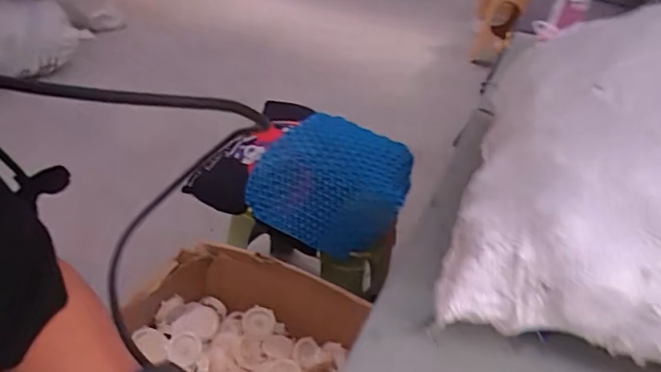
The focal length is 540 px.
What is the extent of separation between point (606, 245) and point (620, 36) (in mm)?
225

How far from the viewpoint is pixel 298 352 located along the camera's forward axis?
95.7 cm

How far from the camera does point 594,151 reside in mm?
425

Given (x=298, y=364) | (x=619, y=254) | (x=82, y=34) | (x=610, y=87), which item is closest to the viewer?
(x=619, y=254)

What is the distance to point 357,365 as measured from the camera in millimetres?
442

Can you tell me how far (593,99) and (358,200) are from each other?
2.001 feet

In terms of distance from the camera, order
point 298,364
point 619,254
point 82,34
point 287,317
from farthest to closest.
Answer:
point 82,34 > point 287,317 > point 298,364 > point 619,254

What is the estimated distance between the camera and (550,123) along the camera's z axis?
1.478 ft

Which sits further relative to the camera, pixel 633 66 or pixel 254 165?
pixel 254 165

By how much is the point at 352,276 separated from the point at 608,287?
76.4 cm

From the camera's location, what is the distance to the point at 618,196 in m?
0.403

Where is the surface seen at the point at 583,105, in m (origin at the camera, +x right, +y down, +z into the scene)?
(0.206, -0.066, 0.443)

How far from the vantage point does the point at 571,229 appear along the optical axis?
40.1 centimetres

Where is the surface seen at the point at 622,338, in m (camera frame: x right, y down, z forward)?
(0.225, 0.118, 0.419)

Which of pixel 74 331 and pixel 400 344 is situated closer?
pixel 74 331

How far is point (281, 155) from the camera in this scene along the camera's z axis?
41.69 inches

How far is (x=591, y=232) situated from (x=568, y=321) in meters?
0.076

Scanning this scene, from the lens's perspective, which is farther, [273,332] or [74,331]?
[273,332]

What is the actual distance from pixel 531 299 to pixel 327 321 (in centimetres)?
60.9

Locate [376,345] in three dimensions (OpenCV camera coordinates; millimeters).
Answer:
(39, 136, 466)

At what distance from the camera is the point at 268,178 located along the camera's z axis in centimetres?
104.6

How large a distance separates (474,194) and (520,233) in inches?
2.84

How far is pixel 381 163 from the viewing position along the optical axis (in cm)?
112.3
